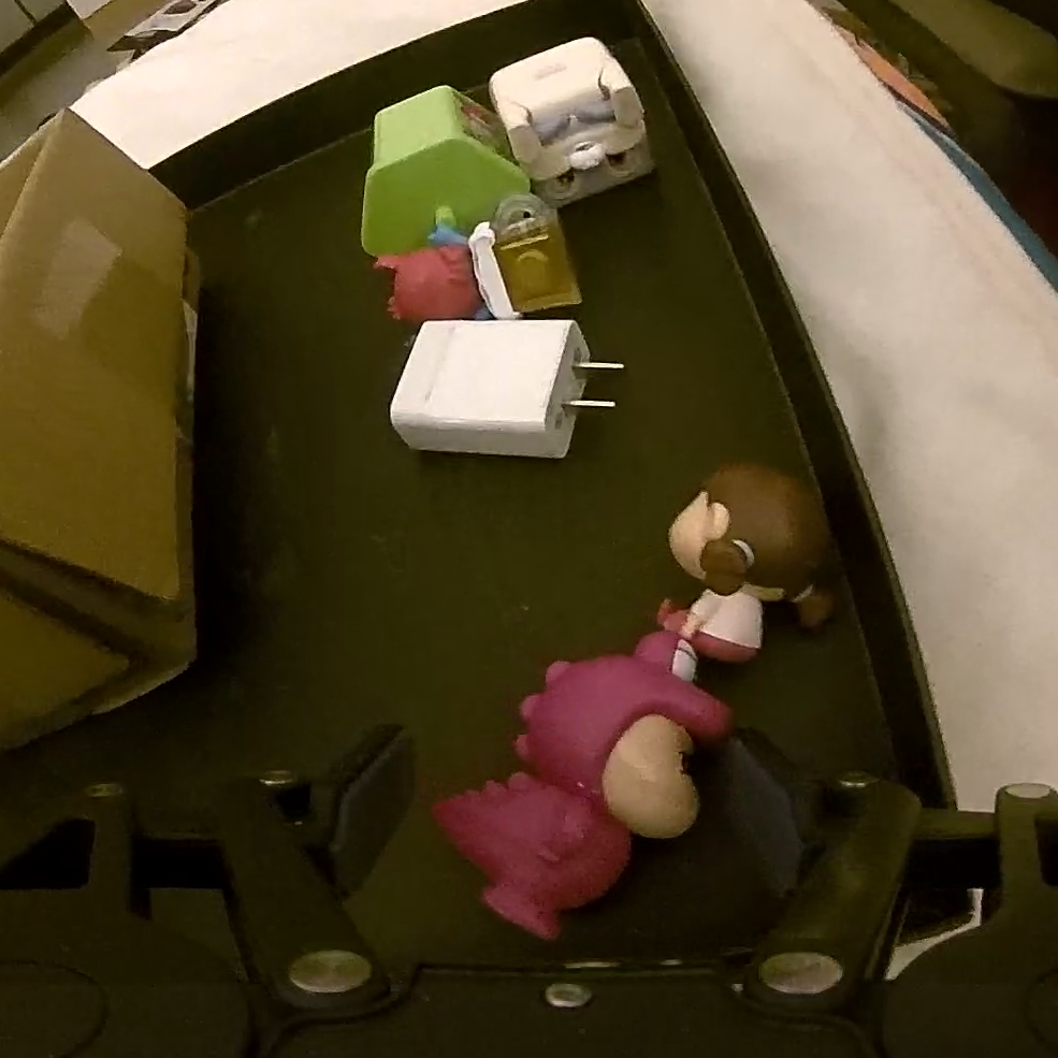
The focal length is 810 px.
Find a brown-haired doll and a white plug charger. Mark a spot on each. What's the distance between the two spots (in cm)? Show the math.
Brown-haired doll: at (751, 536), depth ≈ 15.4 cm
White plug charger: at (482, 386), depth ≈ 20.3 cm
Gap in the image plane ≈ 6.9 cm
Depth gap = 20.3 − 15.4 = 4.9 cm
Distance = √(gap in the image plane² + depth gap²) = √(6.9² + 4.9²) = 8.5 cm
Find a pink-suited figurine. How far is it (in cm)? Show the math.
Position in the image: (613, 725)
Edges: (476, 865), (694, 685)
Size in pixels = √((694 − 476)² + (865 − 685)²) = 283 px
Physical size ≈ 5.4 cm
Distance from the camera = focal length × physical size ÷ size in pixels = 810 × 5.4 ÷ 283 = 15.5 cm
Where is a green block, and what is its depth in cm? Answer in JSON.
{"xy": [440, 154], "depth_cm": 20.7}
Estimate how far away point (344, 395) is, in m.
0.24
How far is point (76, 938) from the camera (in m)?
0.05
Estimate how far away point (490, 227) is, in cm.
21.2
